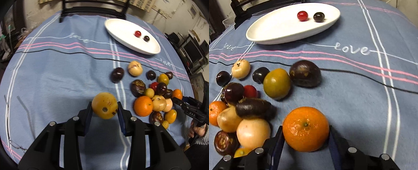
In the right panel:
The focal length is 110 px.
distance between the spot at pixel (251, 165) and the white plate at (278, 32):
294 mm
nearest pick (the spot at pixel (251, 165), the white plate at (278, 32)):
the spot at pixel (251, 165)
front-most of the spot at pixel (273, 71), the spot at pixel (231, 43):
the spot at pixel (273, 71)
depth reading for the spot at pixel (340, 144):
80 mm
